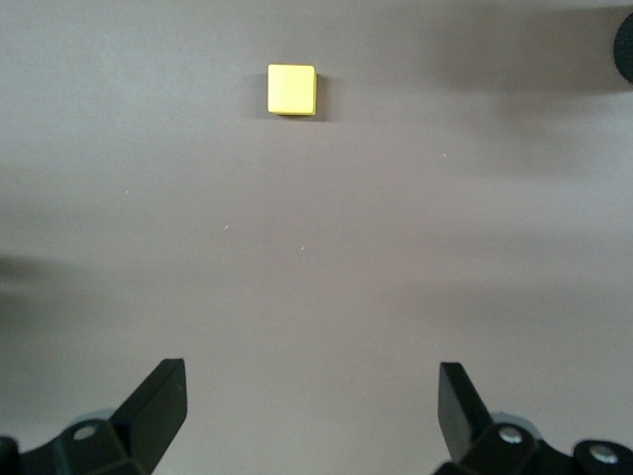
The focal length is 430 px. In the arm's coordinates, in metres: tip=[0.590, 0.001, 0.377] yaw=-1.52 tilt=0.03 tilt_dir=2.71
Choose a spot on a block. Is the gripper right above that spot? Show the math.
Block: pixel (291, 83)
Where the gripper would land: (337, 219)
Offset right in the picture ≈ -0.046 m
Offset up in the picture ≈ 0.158 m
Picture right, in the arm's axes = (cos(yaw), sin(yaw)) = (cos(-1.52), sin(-1.52)) = (0.051, -0.999)
Picture up, in the arm's axes = (-sin(yaw), cos(yaw)) = (0.999, 0.051)
Move = offset right × picture right + offset up × picture up = -0.046 × (0.051, -0.999) + 0.158 × (0.999, 0.051) = (0.155, 0.054) m
Target = tip + move = (0.590, 0.001) + (0.155, 0.054) = (0.745, 0.055) m
Length of the move = √(0.155² + 0.054²) = 0.164 m
Lined up (within 0.02 m)? 0.164 ≥ 0.02, so no
